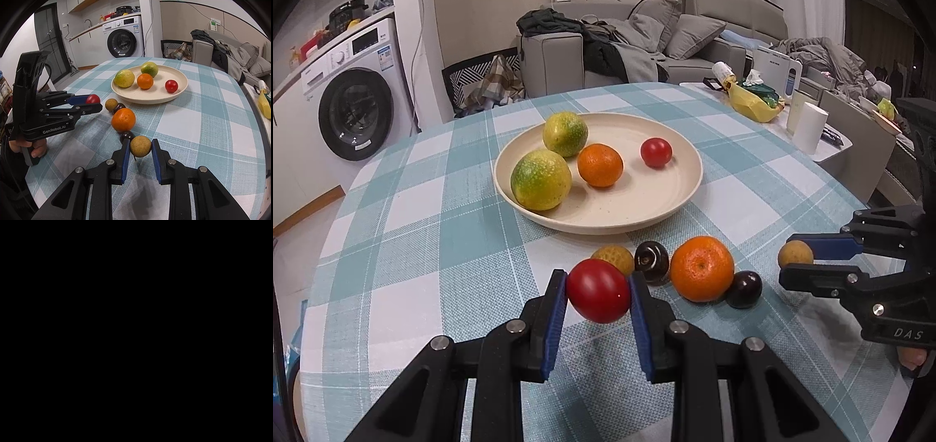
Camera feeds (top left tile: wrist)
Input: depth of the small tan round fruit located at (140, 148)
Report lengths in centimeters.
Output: 10.6 cm
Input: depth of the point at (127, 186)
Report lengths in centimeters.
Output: 11.4 cm
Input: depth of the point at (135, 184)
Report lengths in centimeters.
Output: 11.6 cm
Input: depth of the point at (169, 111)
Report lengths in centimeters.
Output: 20.0 cm
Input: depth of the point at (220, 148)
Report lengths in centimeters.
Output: 13.0 cm
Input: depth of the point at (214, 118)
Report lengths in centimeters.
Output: 17.3 cm
